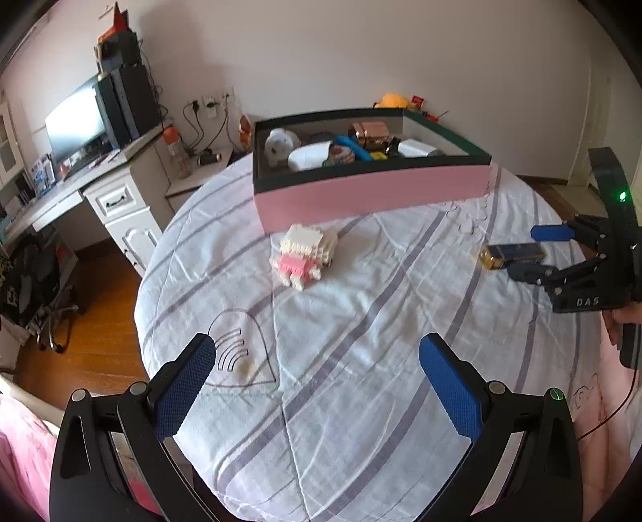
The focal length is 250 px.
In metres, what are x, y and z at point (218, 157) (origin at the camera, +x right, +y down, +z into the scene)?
(-0.466, -0.519, 1.058)

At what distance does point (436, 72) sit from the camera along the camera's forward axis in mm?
998

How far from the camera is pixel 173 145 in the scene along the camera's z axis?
2.880ft

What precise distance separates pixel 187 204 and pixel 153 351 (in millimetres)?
213

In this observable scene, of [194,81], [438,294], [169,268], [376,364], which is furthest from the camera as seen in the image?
[194,81]

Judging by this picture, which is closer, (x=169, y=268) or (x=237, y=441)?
(x=237, y=441)

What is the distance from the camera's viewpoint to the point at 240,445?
4.42 inches

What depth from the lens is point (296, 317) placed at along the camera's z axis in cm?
17.2

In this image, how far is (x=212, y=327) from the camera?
0.553 feet

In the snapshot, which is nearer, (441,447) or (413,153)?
(441,447)

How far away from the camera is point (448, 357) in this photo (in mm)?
82

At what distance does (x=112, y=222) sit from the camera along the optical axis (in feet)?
2.643

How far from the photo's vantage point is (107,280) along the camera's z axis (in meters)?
1.223

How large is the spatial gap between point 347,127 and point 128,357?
1.262 meters

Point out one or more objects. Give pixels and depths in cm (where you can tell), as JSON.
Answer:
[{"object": "monitor", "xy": [76, 125]}, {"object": "flat blue-and-gold box", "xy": [510, 255], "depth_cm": 17.6}]

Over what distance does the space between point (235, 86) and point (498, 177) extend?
1.233 meters

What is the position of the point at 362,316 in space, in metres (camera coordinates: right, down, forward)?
(0.033, 0.036, 0.168)

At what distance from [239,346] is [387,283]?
119 mm
